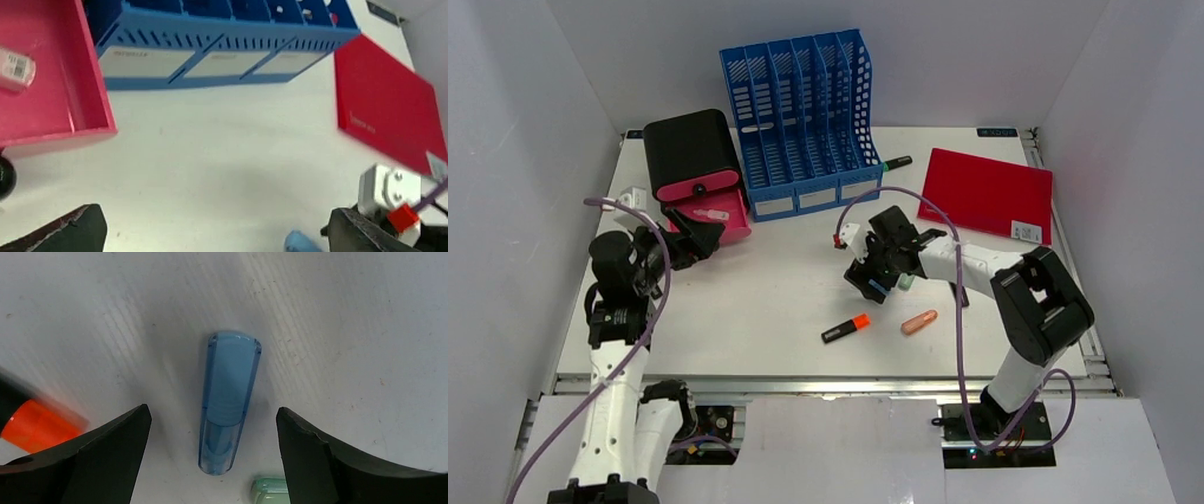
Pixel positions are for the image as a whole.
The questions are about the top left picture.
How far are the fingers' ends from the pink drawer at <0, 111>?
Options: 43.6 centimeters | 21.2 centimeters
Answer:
21.2 centimeters
